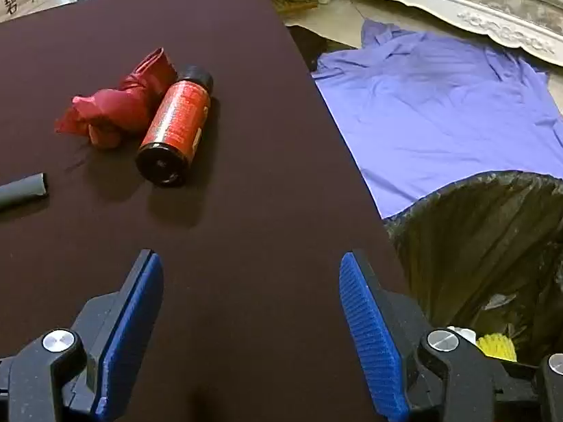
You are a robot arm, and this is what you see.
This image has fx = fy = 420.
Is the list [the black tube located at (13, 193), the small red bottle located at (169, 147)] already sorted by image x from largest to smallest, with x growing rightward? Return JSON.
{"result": "no"}

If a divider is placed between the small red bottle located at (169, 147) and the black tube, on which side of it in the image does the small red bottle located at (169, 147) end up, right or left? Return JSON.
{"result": "right"}

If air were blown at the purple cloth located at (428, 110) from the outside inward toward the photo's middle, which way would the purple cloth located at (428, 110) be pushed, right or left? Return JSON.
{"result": "left"}

